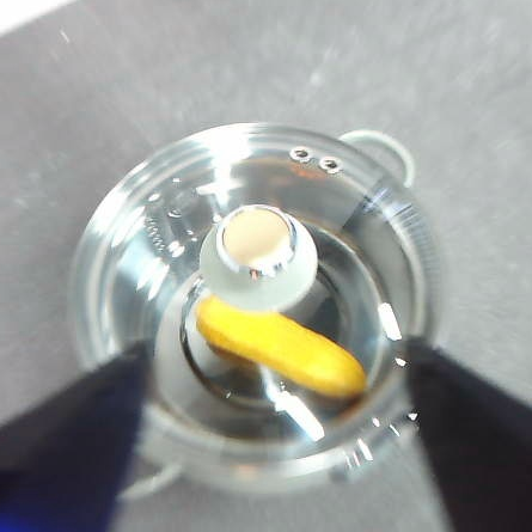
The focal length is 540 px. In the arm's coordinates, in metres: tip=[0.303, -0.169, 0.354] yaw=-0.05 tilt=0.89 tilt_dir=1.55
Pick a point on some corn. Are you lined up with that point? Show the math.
Corn: at (280, 348)
Spot straight below the gripper: (291, 511)
Error right in the picture ≈ -0.006 m
Error up in the picture ≈ 0.094 m
Picture right, in the arm's axes = (cos(yaw), sin(yaw)) = (cos(-0.05), sin(-0.05)) = (0.999, -0.050)
Picture up, in the arm's axes = (-sin(yaw), cos(yaw)) = (0.050, 0.999)
Move = error right * picture right + error up * picture up = -0.006 * (0.999, -0.050) + 0.094 * (0.050, 0.999) = (-0.001, 0.094) m
Target = tip + move = (0.303, -0.169) + (-0.001, 0.094) = (0.302, -0.075) m
Length of the move = sqrt((-0.001)^2 + 0.094^2) = 0.094 m
Lined up (within 0.02 m)? 0.094 >= 0.02, so no
